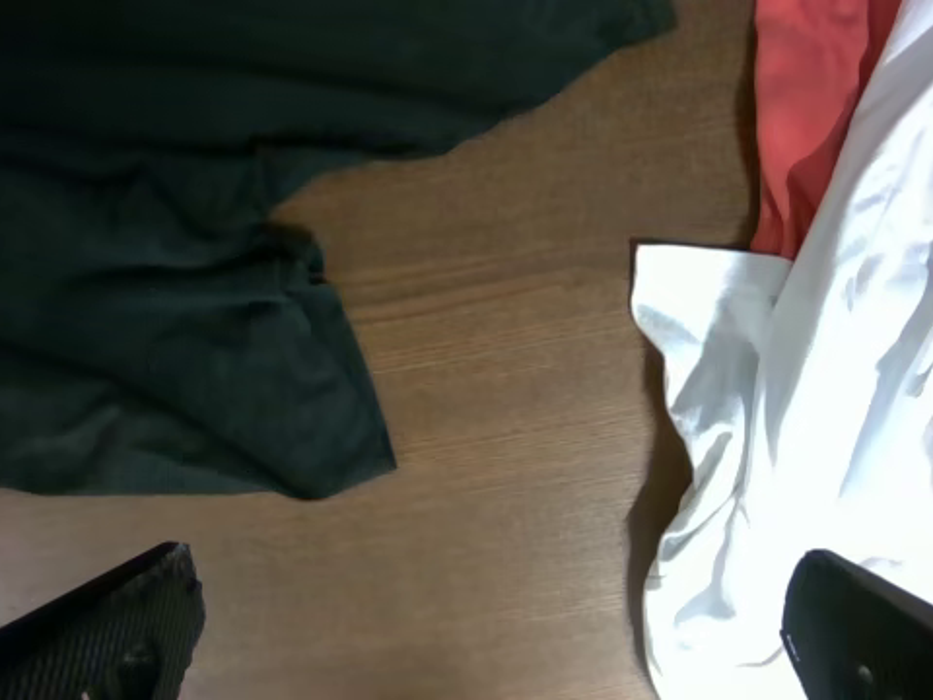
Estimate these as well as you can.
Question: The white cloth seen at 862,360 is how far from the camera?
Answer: 33.1 centimeters

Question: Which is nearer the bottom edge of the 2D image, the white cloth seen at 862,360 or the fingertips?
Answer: the fingertips

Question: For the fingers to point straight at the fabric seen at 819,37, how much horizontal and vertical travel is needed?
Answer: right: 16.8 centimeters; up: 8.3 centimeters

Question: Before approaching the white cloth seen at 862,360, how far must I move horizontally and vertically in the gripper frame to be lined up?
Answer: right: 19.4 centimeters; down: 7.2 centimeters

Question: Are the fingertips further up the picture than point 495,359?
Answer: no

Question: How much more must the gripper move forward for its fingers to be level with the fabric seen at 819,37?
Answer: 29.1 centimeters

